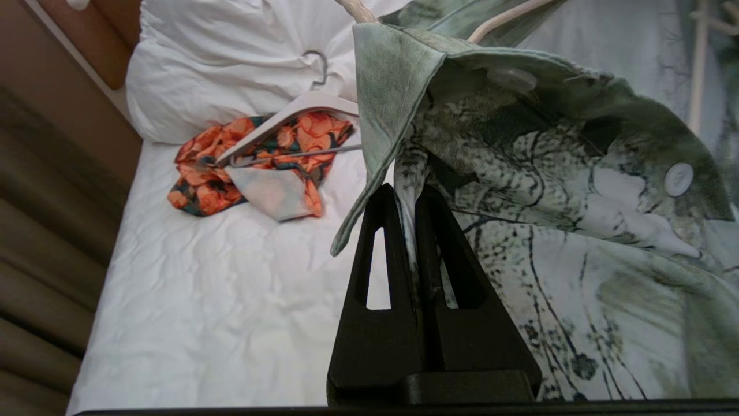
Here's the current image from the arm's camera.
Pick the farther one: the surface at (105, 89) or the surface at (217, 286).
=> The surface at (105, 89) is the more distant one.
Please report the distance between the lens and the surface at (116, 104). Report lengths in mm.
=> Close to 1264 millimetres.
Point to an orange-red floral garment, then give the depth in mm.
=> (254, 156), 793 millimetres
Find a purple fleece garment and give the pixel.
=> I don't see a purple fleece garment.
